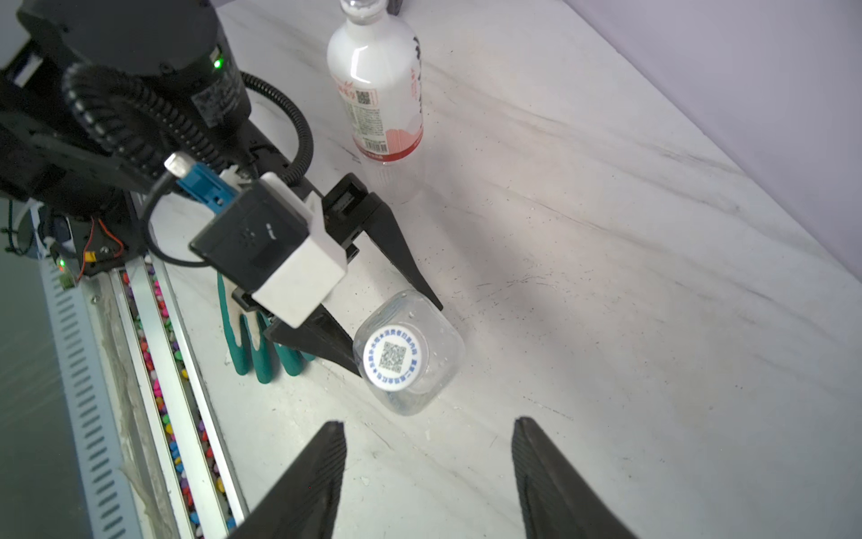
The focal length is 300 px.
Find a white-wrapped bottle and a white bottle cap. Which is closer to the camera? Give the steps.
White-wrapped bottle: pixel (372, 53), depth ≈ 21.8 cm
White bottle cap: pixel (393, 362), depth ≈ 14.7 cm
Comparison: 14.7 < 21.8
Answer: white bottle cap
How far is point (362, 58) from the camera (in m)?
0.219
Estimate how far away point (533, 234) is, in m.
0.383
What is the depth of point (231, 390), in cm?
33.2
